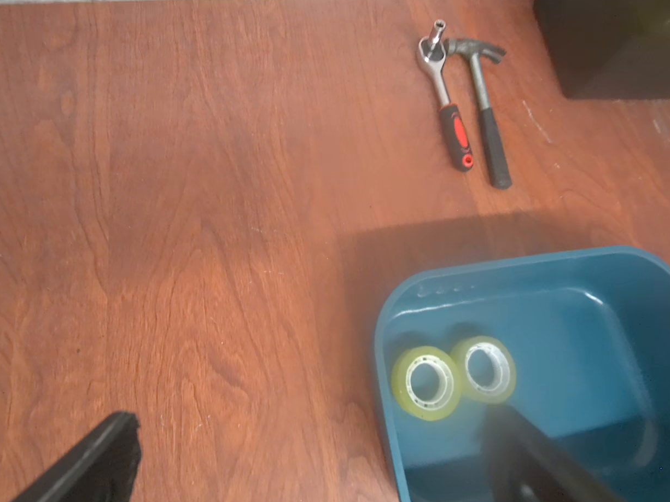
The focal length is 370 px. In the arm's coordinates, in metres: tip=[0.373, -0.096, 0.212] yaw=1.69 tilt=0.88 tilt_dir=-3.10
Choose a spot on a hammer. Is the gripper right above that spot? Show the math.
Hammer: pixel (470, 48)
Spot straight below the gripper: (290, 392)
Gap right in the picture ≈ 0.188 m
Gap up in the picture ≈ 0.321 m
Picture right, in the arm's axes = (cos(yaw), sin(yaw)) = (cos(1.69), sin(1.69)) = (-0.119, 0.993)
Picture up, in the arm's axes = (-sin(yaw), cos(yaw)) = (-0.993, -0.119)
Move = gap right × picture right + gap up × picture up = 0.188 × (-0.119, 0.993) + 0.321 × (-0.993, -0.119) = (-0.341, 0.148) m
Target = tip + move = (0.373, -0.096) + (-0.341, 0.148) = (0.032, 0.052) m
Distance to move = √((-0.341)² + 0.148²) = 0.372 m
Lined up (within 0.02 m)? 0.372 ≥ 0.02, so no
